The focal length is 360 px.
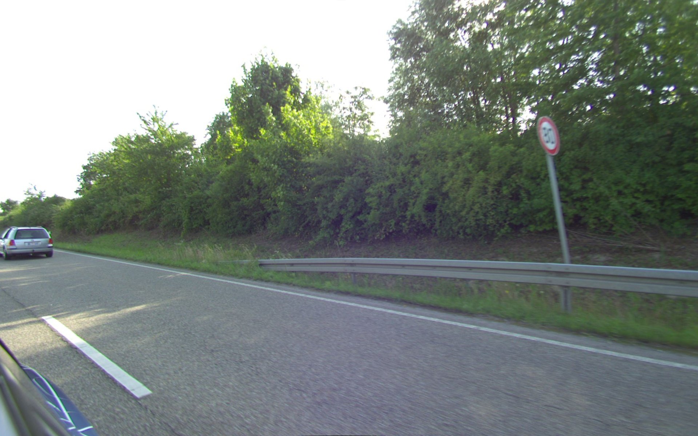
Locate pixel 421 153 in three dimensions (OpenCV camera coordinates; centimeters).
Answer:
(248, -197, 1151)

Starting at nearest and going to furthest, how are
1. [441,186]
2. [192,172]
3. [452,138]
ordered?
1. [441,186]
2. [452,138]
3. [192,172]

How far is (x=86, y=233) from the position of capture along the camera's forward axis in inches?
1279

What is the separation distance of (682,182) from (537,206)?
277cm

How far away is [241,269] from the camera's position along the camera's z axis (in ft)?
32.8

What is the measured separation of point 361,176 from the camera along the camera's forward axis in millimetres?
13391

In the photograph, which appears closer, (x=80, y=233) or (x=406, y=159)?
(x=406, y=159)

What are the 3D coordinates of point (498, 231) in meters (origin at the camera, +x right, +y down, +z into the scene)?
(4.03, 0.37, 9.39)

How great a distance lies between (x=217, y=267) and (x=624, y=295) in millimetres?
9702

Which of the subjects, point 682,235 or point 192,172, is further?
point 192,172

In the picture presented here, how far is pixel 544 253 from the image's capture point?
8.58 m

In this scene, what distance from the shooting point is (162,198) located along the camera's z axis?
81.7 feet

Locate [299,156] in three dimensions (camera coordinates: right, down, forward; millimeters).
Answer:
(-1842, -2431, 15098)

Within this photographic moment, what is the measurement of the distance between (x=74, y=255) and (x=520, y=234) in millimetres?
20507

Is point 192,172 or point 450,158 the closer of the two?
point 450,158

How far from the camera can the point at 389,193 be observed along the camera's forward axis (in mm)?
12228

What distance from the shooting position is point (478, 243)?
9.92 metres

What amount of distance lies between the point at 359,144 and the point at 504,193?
5.53 meters

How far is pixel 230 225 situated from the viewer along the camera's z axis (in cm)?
1810

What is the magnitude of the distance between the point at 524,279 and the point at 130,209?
29.7m

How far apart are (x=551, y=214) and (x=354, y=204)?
5737mm

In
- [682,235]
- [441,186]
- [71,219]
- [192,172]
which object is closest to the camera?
[682,235]

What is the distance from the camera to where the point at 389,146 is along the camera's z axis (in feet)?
44.4
